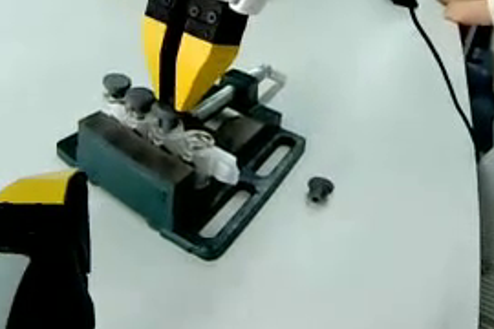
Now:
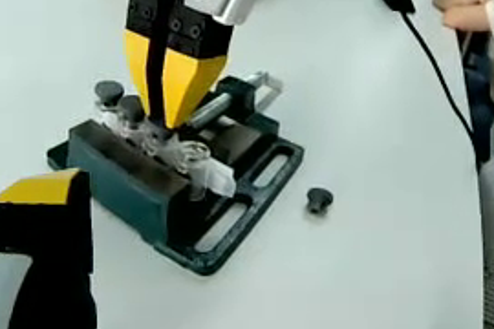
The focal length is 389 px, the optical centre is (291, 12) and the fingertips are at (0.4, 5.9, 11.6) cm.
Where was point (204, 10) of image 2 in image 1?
out of view
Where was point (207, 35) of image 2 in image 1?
[222, 21]
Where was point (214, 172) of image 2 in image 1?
[218, 160]
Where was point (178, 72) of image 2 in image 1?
[192, 56]
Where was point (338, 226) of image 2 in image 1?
[339, 214]
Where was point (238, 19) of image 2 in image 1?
[253, 8]
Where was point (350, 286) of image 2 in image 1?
[350, 272]
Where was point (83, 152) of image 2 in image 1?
[92, 142]
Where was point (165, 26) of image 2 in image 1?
[184, 12]
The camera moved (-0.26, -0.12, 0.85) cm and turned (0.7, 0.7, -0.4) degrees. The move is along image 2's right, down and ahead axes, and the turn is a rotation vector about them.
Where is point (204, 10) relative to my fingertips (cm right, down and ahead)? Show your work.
Match in image 1: out of view, so can't triangulate
Estimated depth ≈ 17.2 cm
Right of the camera = (x − centre x) × depth / focal length = (204 − 291) × 17.2 / 389 = -3.8 cm
Down from the camera = (y − centre y) × depth / focal length = (10 − 12) × 17.2 / 389 = -0.1 cm
Offset = (right, down, depth) − fingertips = (-3.8, -0.1, 17.2) − (0.4, 5.9, 11.6) = (-4.2, -6.0, 5.6) cm
Is that point where the fingertips would close? no
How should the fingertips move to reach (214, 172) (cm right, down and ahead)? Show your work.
Match in image 1: (218, 160)
Lens distortion: too large to triangulate
Estimated depth ≈ 20.2 cm
Right of the camera ≈ -4.3 cm
Down from the camera ≈ 9.0 cm
Offset = (right, down, depth) − fingertips = (-4.3, 9.0, 20.2) − (0.4, 5.9, 11.6) = (-4.7, 3.1, 8.6) cm
Is that point where the fingertips would close? no
